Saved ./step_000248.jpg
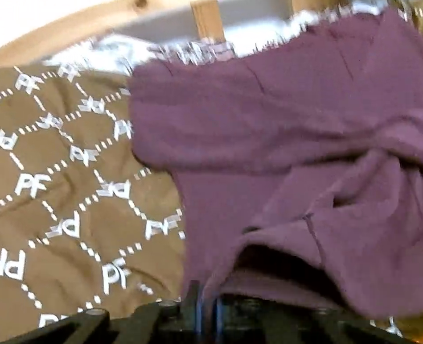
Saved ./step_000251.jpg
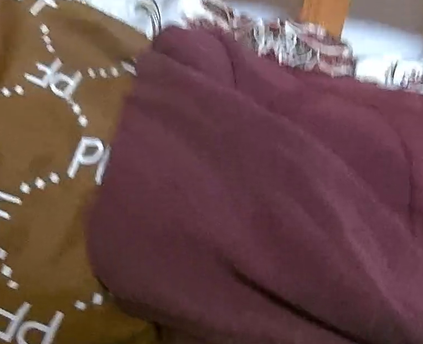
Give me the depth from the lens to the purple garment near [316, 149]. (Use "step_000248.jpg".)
Approximately 32.6 cm.
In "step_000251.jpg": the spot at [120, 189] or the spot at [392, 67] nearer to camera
The spot at [120, 189].
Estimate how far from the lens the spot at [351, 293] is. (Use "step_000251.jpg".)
Approximately 15.7 cm.
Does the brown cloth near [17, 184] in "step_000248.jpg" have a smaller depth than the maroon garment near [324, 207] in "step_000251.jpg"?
No.
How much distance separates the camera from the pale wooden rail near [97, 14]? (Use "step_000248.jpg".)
Approximately 50.9 cm.
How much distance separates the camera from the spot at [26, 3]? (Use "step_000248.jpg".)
Approximately 50.7 cm.
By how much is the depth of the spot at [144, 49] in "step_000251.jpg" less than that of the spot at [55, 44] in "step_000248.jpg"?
23.0 cm.
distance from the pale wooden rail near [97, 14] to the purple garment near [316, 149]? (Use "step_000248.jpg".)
Approximately 43.5 cm.
